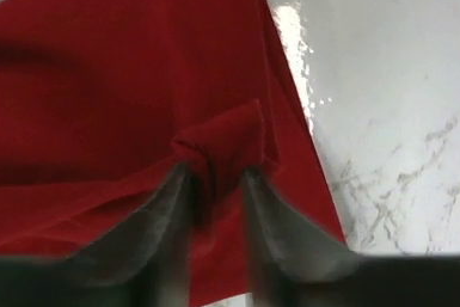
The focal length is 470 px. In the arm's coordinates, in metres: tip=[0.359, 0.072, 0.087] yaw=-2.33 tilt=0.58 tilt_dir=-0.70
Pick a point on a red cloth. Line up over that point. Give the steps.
Red cloth: pixel (6, 134)
Where the gripper would land: (215, 173)
Error right in the image: about -0.099 m
Error up in the image: about -0.008 m (measured parallel to the ground, though from here the point appears above the landing spot)
Image right, in the arm's axes = (cos(yaw), sin(yaw)) = (cos(-2.33), sin(-2.33)) = (-0.688, -0.725)
Image up, in the arm's axes = (-sin(yaw), cos(yaw)) = (0.725, -0.688)
Move = error right * image right + error up * image up = -0.099 * (-0.688, -0.725) + (-0.008) * (0.725, -0.688) = (0.062, 0.077) m
New position = tip + move = (0.359, 0.072) + (0.062, 0.077) = (0.421, 0.149) m
Distance to move = sqrt(0.062^2 + 0.077^2) = 0.099 m
Lined up before moving (within 0.02 m)? 0.099 >= 0.02, so no
